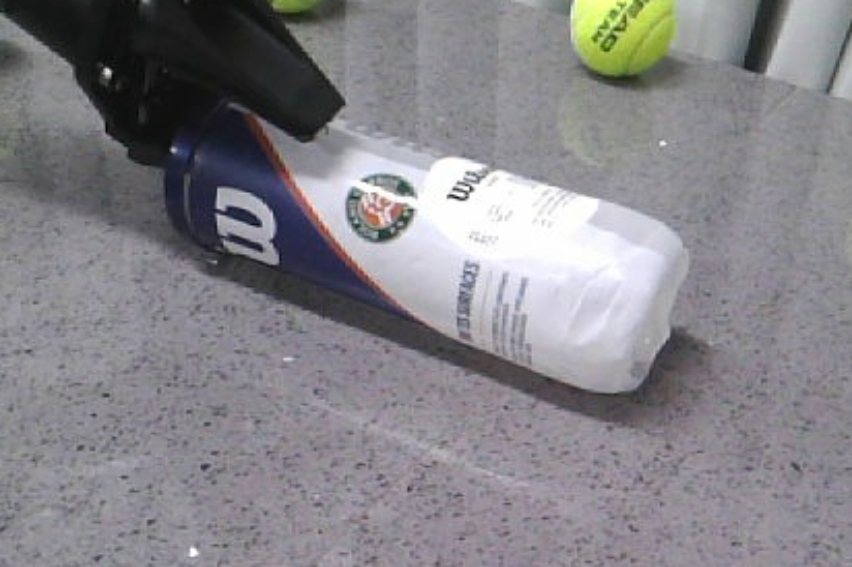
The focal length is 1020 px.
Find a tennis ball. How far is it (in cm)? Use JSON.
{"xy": [625, 25], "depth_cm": 63.1}
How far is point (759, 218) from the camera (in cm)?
54.7
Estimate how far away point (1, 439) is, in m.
0.376
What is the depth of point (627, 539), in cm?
36.5
